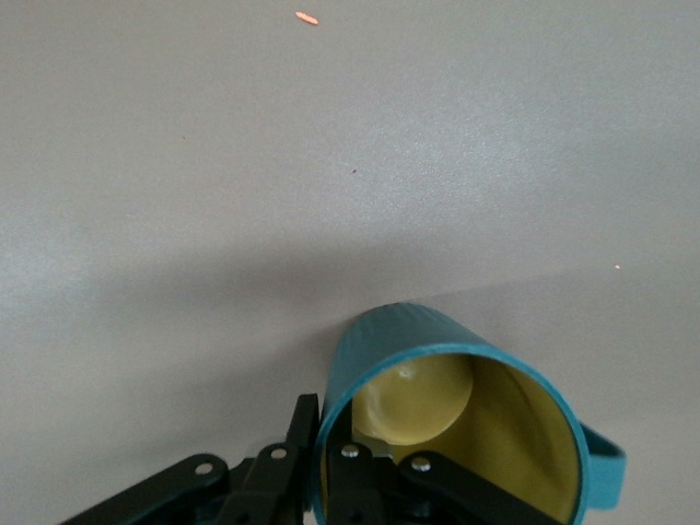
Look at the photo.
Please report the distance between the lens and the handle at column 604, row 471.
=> Roughly 147 millimetres.
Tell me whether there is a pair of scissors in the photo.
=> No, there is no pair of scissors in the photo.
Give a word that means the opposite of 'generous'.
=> A word that means the opposite of 'generous' is 'stingy'.
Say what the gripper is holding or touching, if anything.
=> The gripper has its black fingers on the rim of a blue mug with a yellow inside.
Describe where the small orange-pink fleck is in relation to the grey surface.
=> The small orange-pink fleck is lying on the grey surface.
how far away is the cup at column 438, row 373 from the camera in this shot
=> Close to 212 millimetres.
